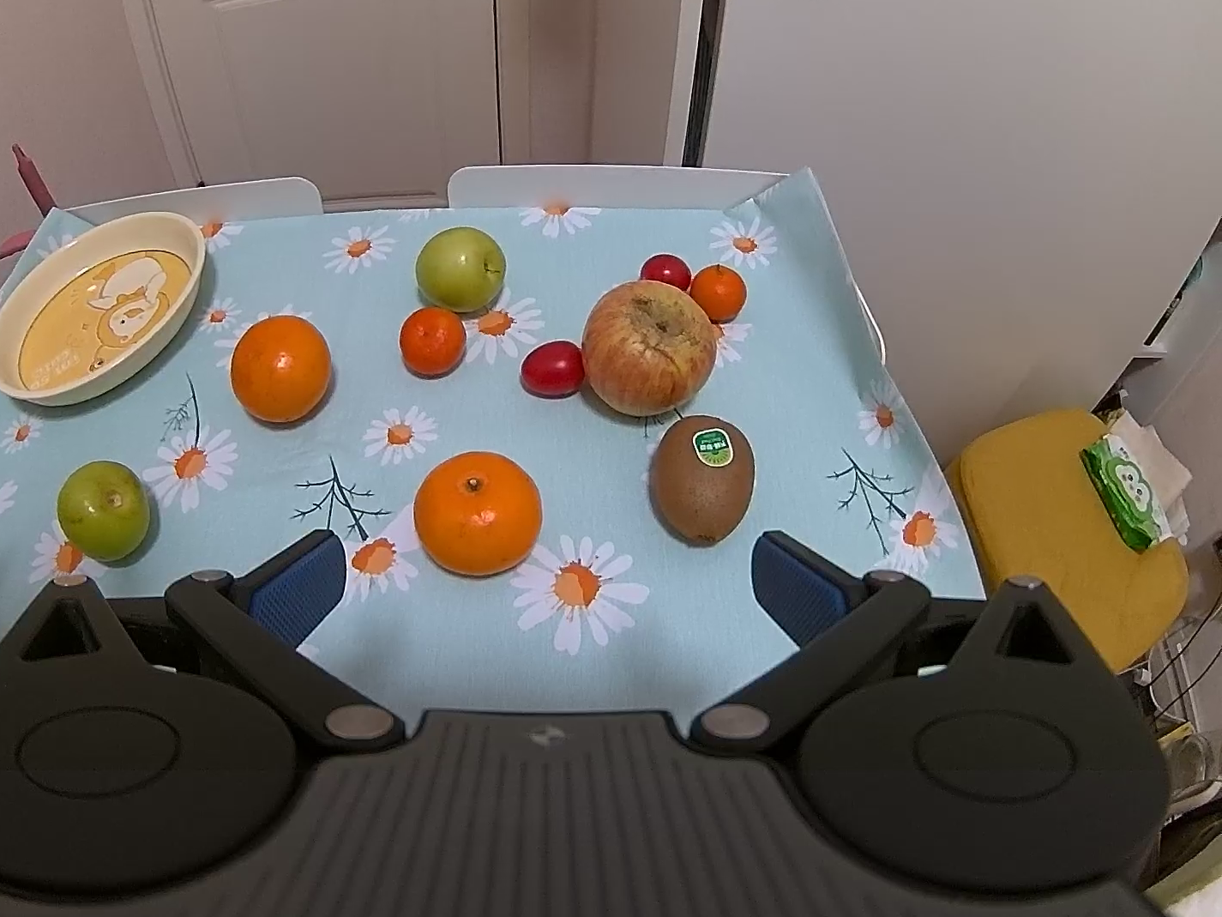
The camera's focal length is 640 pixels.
Input: what depth is the yellow stool near (1068, 536) at
Give it in m. Tell me briefly.
Output: The yellow stool near (1068, 536) sits about 0.629 metres away.
Input: what depth is the kiwi near (701, 478) at
Give it in m. Tell me briefly.
Output: The kiwi near (701, 478) sits about 0.288 metres away.
Input: what depth is the red-yellow apple near (650, 347) at
Give it in m. Tell me briefly.
Output: The red-yellow apple near (650, 347) sits about 0.311 metres away.
Input: what depth is the mandarin near (478, 512) at
Give it in m. Tell me briefly.
Output: The mandarin near (478, 512) sits about 0.269 metres away.
Input: what depth is the cherry tomato near (551, 369) at
Give it in m. Tell me briefly.
Output: The cherry tomato near (551, 369) sits about 0.353 metres away.
